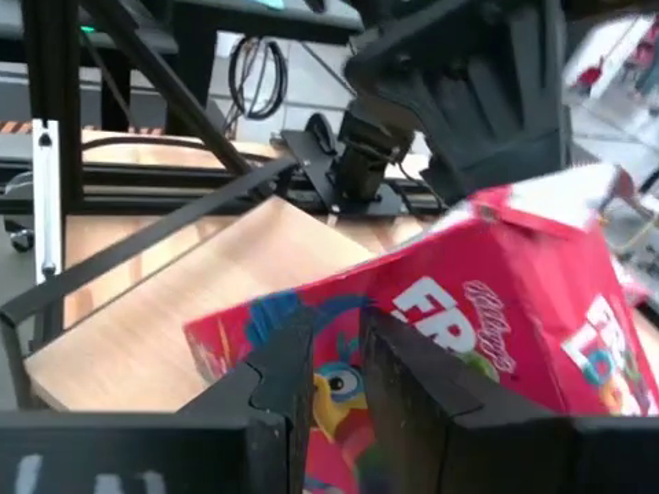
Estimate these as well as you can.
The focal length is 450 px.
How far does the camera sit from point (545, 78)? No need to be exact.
roughly 13 cm

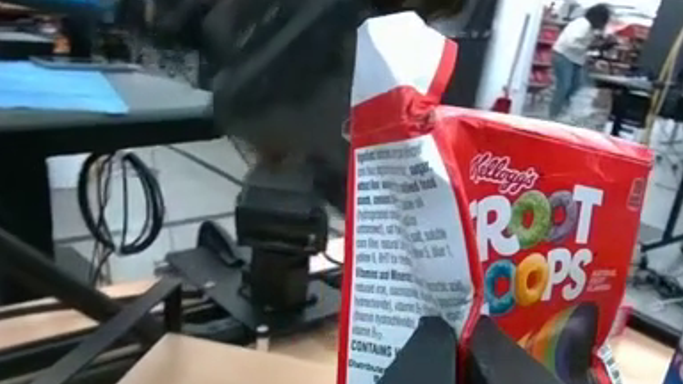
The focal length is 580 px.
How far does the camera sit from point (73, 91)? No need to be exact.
roughly 93 cm

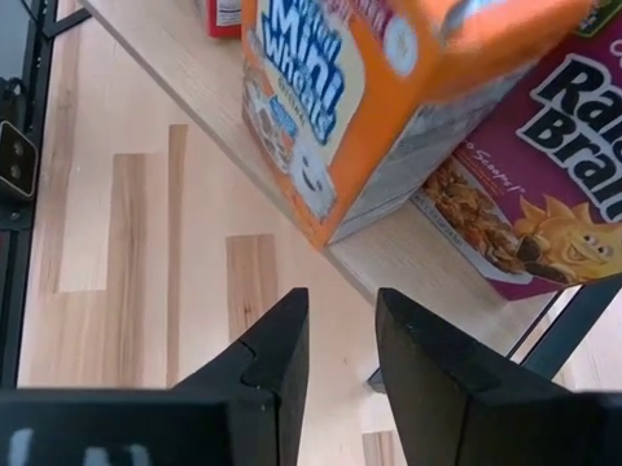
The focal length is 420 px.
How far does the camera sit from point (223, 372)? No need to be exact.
roughly 6 cm

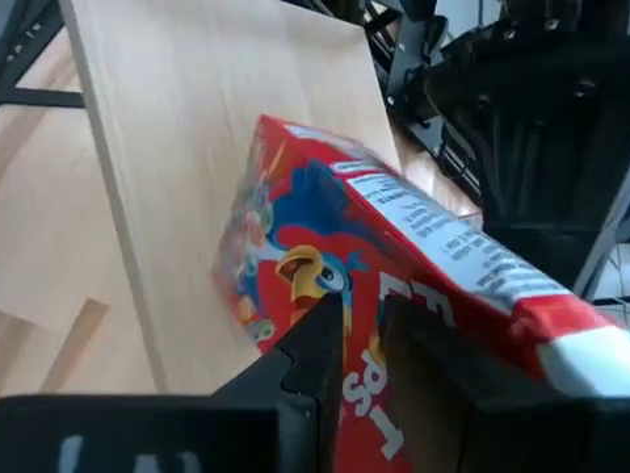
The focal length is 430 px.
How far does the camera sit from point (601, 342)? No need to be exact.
roughly 7 cm

